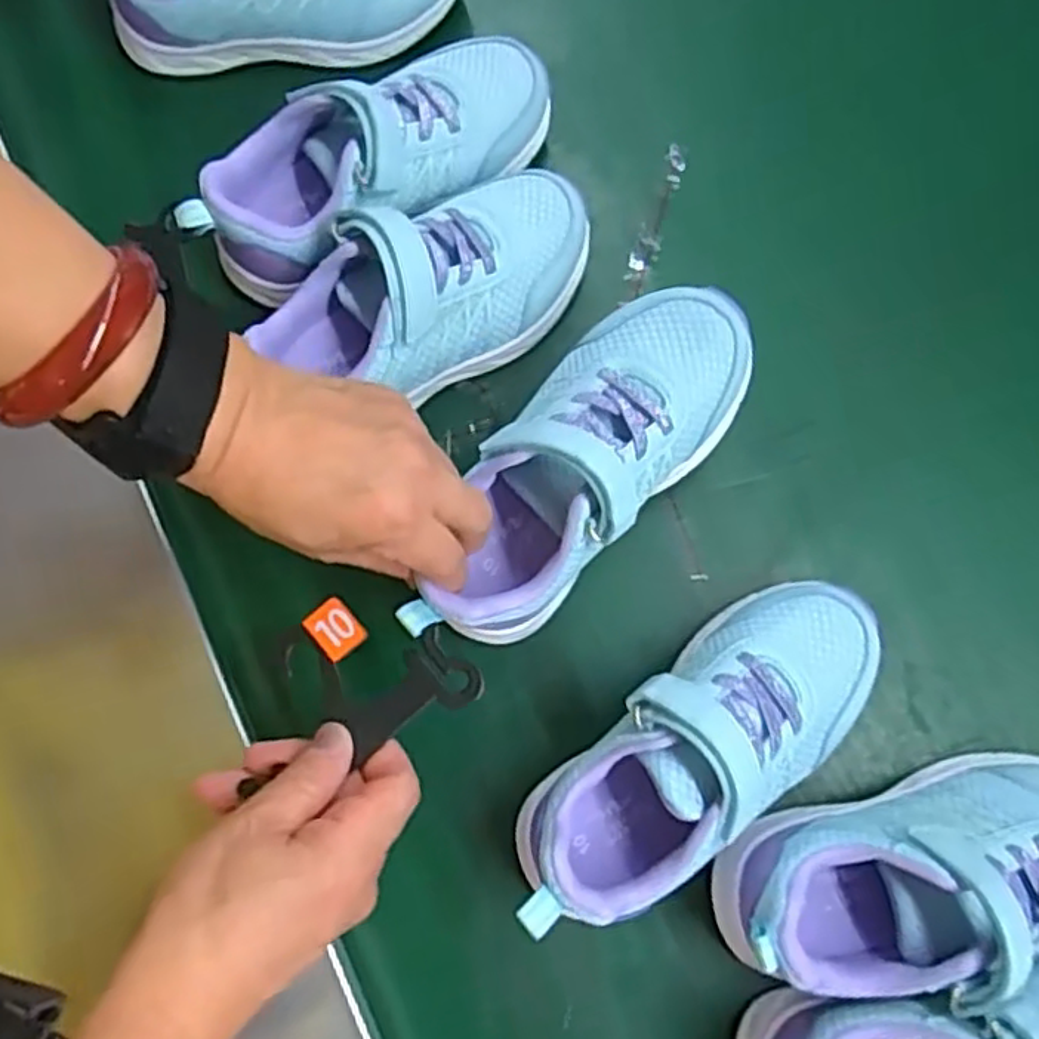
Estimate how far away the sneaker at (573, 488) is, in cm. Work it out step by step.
Edge pixels: (734, 300), (410, 633)
Real span parallel to the image plane: about 20.1 cm
Span in the image = sqrt((734 - 410)^2 + (633 - 300)^2) = 465 px
Focal length: about 880 px
Distance = focal length * real span / span in the image = 880 * 20.1 / 465 = 38.0 cm
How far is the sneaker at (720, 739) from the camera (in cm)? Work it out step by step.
Edge pixels: (518, 921), (861, 599)
Real span parallel to the image plane: about 19.9 cm
Span in the image = sqrt((861 - 518)^2 + (921 - 599)^2) = 470 px
Distance = focal length * real span / span in the image = 880 * 19.9 / 470 = 37.3 cm
